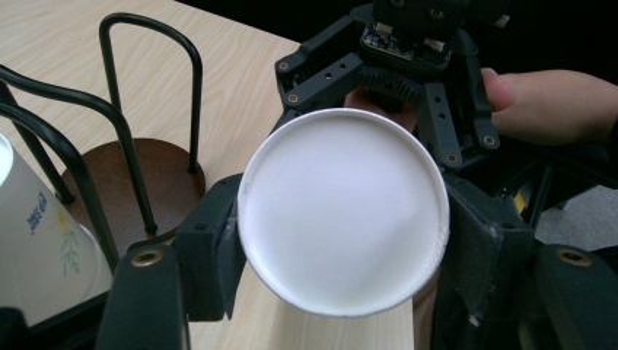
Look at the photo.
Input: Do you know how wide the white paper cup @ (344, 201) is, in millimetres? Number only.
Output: 54
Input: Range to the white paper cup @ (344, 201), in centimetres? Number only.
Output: 8.3
